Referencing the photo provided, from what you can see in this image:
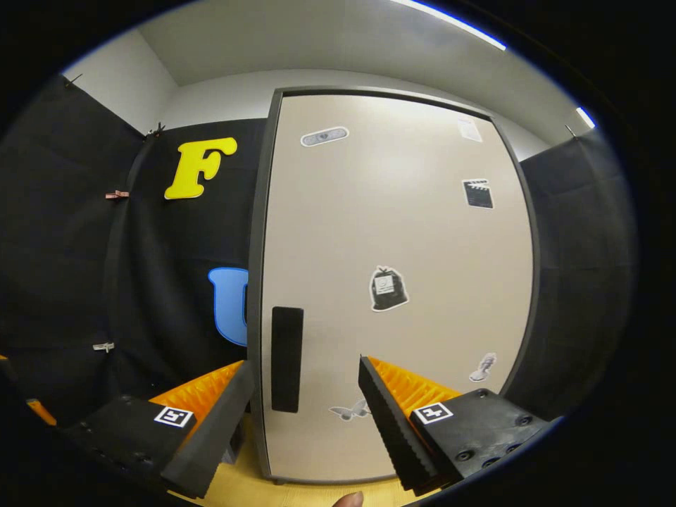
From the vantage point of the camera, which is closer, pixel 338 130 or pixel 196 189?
pixel 338 130

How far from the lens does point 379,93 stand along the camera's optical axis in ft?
0.894

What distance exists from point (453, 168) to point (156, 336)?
0.947 meters

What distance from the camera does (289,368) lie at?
0.219 m

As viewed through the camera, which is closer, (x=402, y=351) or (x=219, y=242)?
(x=402, y=351)

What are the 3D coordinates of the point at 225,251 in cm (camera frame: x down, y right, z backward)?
(-1.0, -35.8, -65.9)

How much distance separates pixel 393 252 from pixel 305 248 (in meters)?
0.094

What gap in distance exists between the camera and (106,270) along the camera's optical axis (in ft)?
1.572

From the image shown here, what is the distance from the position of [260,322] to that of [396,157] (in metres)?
0.275

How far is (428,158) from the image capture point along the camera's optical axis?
25.3 cm

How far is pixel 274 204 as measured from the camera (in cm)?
24.9

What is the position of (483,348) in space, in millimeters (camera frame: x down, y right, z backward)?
(133, 195, -224)

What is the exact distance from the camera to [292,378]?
0.217 meters

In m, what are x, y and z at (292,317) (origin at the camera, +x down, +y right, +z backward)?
(0.078, -0.047, -0.229)

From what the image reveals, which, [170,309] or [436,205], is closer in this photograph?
[436,205]

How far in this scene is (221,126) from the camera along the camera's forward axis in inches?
29.23

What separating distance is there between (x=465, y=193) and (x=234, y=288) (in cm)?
67.5

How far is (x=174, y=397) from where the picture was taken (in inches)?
2.69

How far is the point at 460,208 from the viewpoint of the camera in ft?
0.802

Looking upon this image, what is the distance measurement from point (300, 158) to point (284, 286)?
0.177 metres

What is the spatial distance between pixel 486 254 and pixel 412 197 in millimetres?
122
